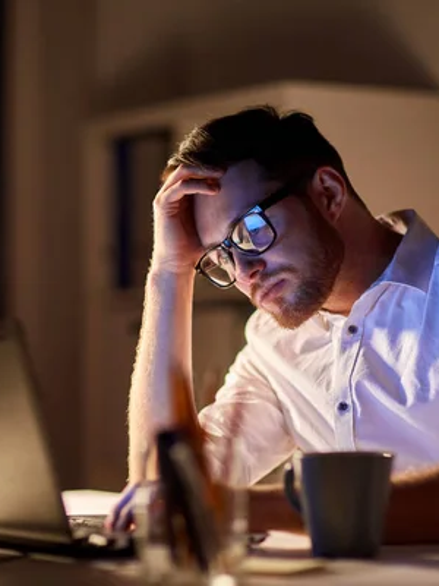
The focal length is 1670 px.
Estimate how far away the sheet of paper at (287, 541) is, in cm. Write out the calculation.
Edge pixels: (257, 545), (310, 546)
Physical size ≈ 5.1 cm
Apparent size = sqrt((310 - 257)^2 + (546 - 545)^2) = 53 px
Distance = focal length * physical size / apparent size = 1670 * 5.1 / 53 = 160.7 cm
